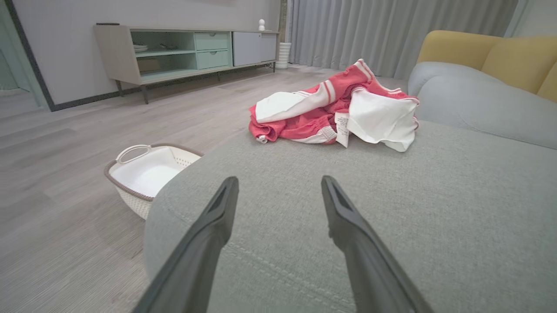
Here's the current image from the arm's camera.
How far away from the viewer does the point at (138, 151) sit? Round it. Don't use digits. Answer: one hundred seven centimetres
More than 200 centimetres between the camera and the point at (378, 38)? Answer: yes
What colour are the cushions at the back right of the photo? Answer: One is mustard yellow and the one in front of it is pale grey.
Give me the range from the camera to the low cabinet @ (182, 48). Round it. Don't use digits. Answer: one hundred seventy-nine centimetres
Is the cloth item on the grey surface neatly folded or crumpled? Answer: Crumpled in a heap
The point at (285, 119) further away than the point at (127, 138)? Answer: no
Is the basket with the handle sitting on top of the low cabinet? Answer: No, the basket is on the floor beside the grey upholstered surface.
